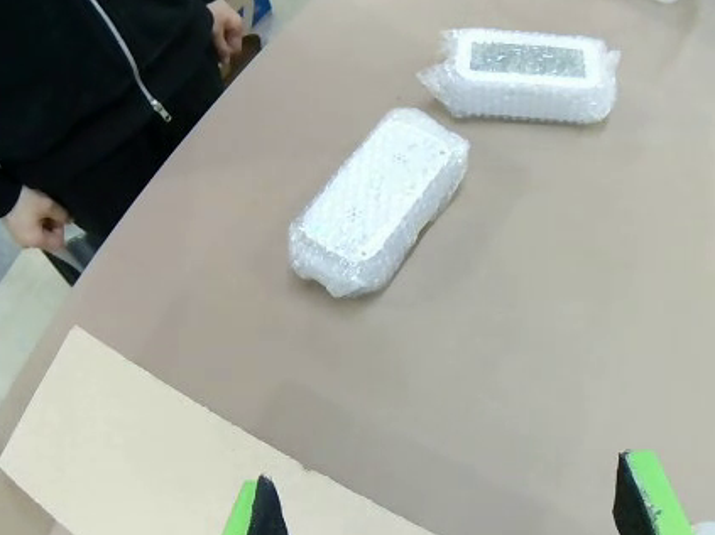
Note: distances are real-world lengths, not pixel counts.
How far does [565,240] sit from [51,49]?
1.761 ft

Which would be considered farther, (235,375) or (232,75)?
(232,75)

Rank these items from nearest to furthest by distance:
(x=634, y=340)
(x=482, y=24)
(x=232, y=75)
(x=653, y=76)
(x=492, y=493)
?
1. (x=492, y=493)
2. (x=634, y=340)
3. (x=653, y=76)
4. (x=482, y=24)
5. (x=232, y=75)

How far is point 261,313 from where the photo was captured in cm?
51.3

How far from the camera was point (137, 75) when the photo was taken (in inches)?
25.20

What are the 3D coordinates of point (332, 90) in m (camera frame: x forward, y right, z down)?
(0.617, -0.028, -0.184)

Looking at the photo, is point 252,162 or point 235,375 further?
point 252,162

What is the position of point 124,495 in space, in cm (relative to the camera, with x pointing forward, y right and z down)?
(34.9, -15.0, 14.1)

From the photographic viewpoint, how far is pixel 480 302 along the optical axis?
0.490 m

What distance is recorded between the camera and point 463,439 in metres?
0.442

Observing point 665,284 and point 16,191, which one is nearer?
point 665,284

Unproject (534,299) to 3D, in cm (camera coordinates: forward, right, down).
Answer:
(48.5, 14.5, 2.6)

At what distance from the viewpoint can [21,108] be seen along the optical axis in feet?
1.883

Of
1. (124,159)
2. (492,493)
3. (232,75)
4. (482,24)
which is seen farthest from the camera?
(232,75)

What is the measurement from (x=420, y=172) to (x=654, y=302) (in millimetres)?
225

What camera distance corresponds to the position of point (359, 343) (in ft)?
1.603

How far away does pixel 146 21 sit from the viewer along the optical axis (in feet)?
2.036

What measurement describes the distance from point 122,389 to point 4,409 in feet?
0.744

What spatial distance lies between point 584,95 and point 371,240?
242 mm

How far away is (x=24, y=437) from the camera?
0.375m

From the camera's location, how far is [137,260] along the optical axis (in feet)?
1.821

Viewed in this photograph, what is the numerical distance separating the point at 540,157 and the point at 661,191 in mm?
119

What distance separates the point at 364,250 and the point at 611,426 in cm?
23.4
